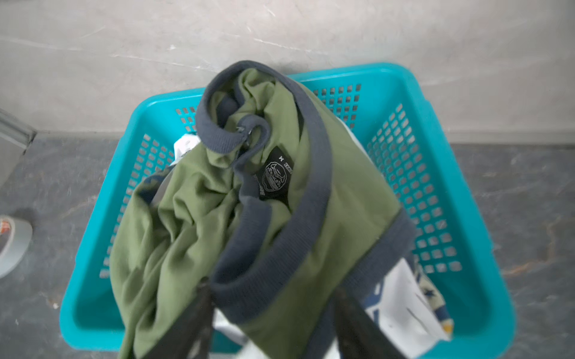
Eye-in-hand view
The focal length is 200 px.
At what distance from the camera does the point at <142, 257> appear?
15.2cm
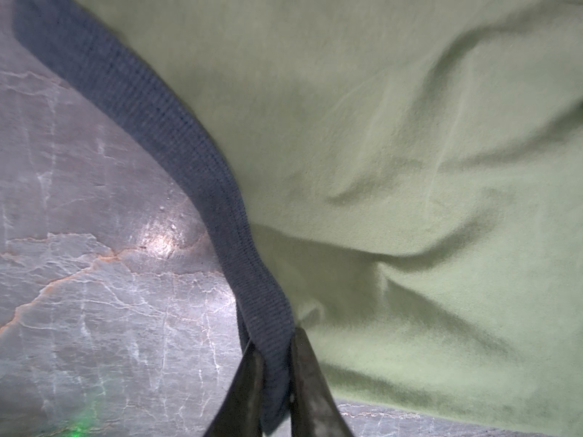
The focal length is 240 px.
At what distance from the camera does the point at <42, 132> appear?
9.3cm
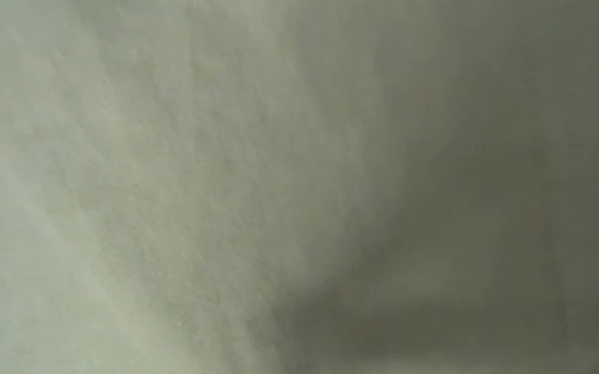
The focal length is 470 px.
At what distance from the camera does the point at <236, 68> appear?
11.7cm
